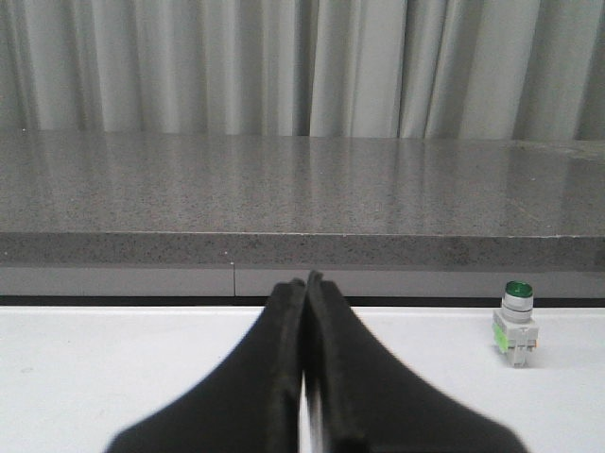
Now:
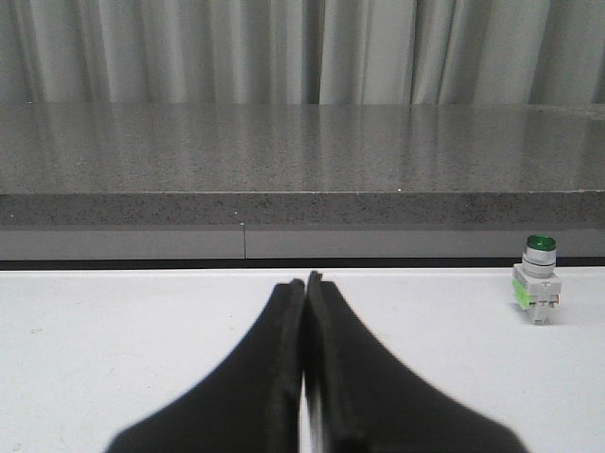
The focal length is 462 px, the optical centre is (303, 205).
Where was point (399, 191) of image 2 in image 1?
[384, 233]
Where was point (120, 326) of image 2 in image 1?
[110, 367]
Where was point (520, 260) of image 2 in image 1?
[499, 305]
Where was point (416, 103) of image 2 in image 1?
[403, 137]
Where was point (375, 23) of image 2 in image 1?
[365, 60]
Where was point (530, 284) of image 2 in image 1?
[509, 329]
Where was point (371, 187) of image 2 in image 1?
[358, 229]
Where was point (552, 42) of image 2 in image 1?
[534, 81]
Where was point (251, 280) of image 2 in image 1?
[240, 318]
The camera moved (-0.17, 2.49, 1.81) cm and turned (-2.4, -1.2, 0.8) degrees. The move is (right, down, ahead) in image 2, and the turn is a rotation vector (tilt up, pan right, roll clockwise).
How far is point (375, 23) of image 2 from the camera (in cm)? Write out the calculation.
Match in image 1: (365, 60)
Lens distortion: small
Corrected for the turn = (365, 60) rotated by (2.4, 1.2, -0.8) degrees = (374, 37)
Disparity in y = 37 − 23 = 14 px
Pixels from centre = 37 − 205 = -168 px
Depth = (focal length × move down − pixels from centre × move ahead) ÷ disparity = (462 × 2.49 − (-168) × 1.81) ÷ 14 = (1150.38 − (-304.08)) ÷ 14 = 1454.46 ÷ 14 = 103.9 cm
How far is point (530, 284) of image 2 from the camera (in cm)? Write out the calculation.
Match in image 1: (509, 329)
Lens distortion: small
Corrected for the turn = (509, 329) rotated by (2.4, 1.2, -0.8) degrees = (520, 307)
Disparity in y = 307 − 284 = 23 px
Pixels from centre = 307 − 205 = 102 px
Depth = (focal length × move down − pixels from centre × move ahead) ÷ disparity = (462 × 2.49 − 102 × 1.81) ÷ 23 = (1150.38 − 184.62) ÷ 23 = 965.76 ÷ 23 = 42.0 cm
